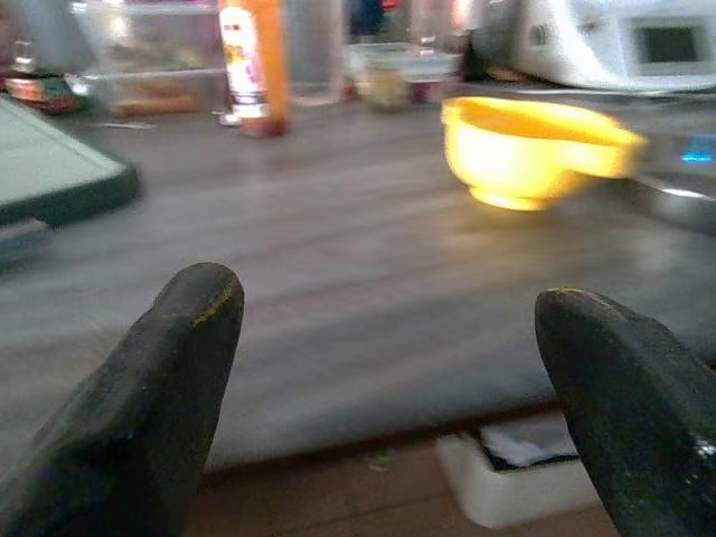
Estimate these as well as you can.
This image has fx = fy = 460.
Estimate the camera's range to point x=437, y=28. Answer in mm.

626 mm

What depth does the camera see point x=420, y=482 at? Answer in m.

0.895 m

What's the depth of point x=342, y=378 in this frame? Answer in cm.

18.3 cm

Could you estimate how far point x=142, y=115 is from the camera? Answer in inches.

20.1 in

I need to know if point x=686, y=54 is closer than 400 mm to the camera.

no

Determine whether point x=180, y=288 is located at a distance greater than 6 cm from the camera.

yes

